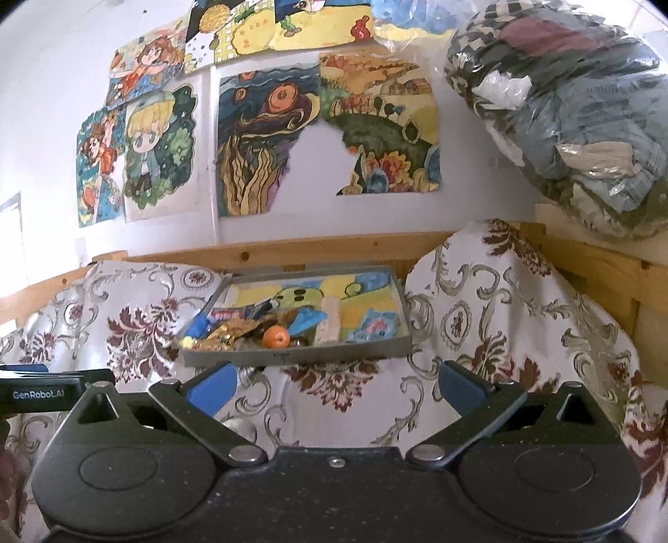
Need the closer of the spot at pixel <127, 336> and the spot at pixel <365, 443> to the camera.

The nearer one is the spot at pixel <365, 443>.

Estimate the depth separation of the spot at pixel <74, 275> relative to the spot at pixel <581, 127>.

It's 300 mm deeper.

how far away is the spot at pixel <167, 227> from the camera in this shot

Its depth is about 728 mm.

Estimate the distance that separates the spot at pixel <571, 336> and the spot at pixel <306, 62>.

Looks like 758 mm.

Do you think the spot at pixel <571, 336> or the spot at pixel <306, 62> is closer to the camera?

Should be the spot at pixel <571, 336>.

